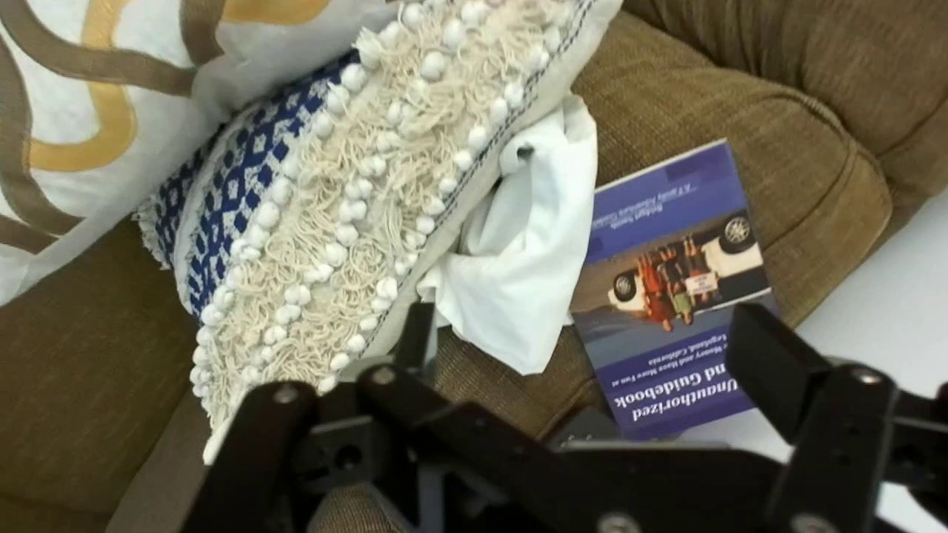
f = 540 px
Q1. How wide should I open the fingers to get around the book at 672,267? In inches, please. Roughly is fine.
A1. Approximately 6 in.

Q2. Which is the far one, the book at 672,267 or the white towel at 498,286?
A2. That's the book.

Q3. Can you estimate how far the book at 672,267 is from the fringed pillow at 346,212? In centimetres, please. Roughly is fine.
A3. It comes to 25 cm.

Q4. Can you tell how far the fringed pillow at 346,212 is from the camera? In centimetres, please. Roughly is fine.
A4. Approximately 37 cm.

